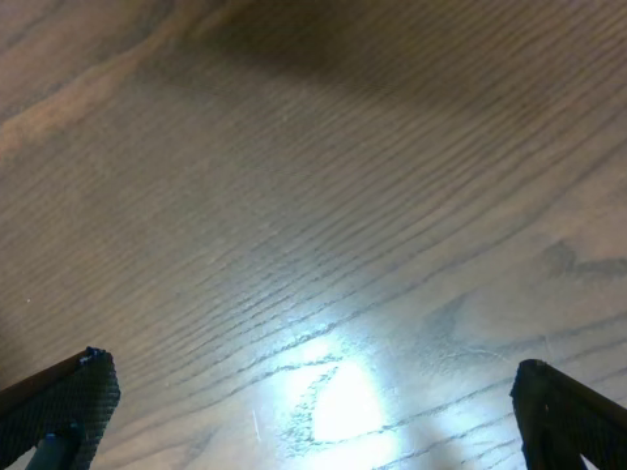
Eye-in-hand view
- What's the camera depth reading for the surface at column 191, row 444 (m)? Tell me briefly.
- Looks like 0.245 m.
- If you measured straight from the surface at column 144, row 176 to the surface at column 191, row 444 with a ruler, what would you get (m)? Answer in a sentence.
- The distance is about 0.155 m.
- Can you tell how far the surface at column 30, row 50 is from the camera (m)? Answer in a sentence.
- It's 0.207 m away.
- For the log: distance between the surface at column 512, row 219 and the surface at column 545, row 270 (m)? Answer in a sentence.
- My estimate is 0.032 m.
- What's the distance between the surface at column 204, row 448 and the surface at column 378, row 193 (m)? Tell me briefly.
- 0.177 m or so.
